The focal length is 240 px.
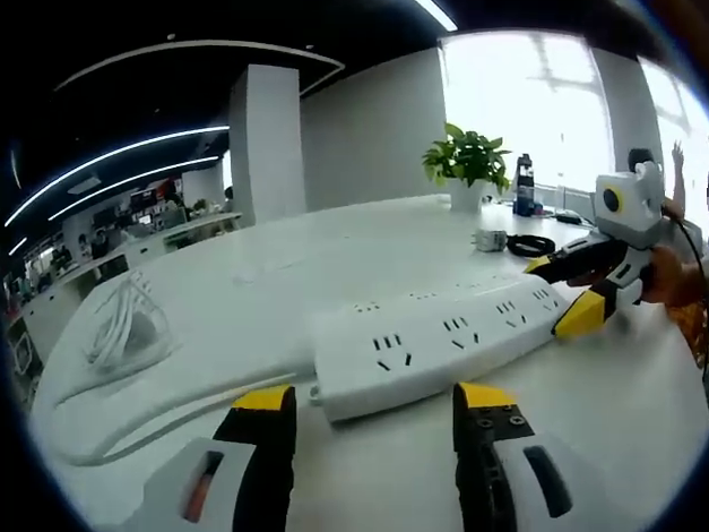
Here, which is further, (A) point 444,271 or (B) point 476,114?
(B) point 476,114

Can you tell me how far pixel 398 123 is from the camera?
2336 millimetres

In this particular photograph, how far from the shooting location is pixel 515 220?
0.638 meters

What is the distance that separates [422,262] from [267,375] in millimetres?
254

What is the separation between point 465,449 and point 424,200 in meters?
1.193

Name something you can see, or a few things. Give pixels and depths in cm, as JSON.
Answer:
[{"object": "white desk", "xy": [278, 275], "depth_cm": 32.9}, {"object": "potted plant", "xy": [470, 162], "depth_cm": 77.9}, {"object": "long white power strip", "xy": [431, 337], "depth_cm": 12.9}, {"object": "dark bottle", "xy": [524, 185], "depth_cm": 68.6}]

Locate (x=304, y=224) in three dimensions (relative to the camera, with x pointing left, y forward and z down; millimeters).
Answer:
(154, 724, -127)

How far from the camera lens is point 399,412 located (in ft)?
0.367

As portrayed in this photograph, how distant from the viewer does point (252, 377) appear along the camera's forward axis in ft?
0.473

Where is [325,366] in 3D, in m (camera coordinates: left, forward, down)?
(0.016, 0.118, 0.052)

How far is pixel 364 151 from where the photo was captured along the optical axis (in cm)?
275.2

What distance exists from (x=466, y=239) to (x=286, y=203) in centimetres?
244.0

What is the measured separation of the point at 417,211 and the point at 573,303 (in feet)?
2.423

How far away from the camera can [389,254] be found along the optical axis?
1.221 feet

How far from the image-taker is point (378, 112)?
244.9 centimetres

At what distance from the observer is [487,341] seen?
0.399 feet

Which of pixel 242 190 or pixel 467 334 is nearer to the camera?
pixel 467 334
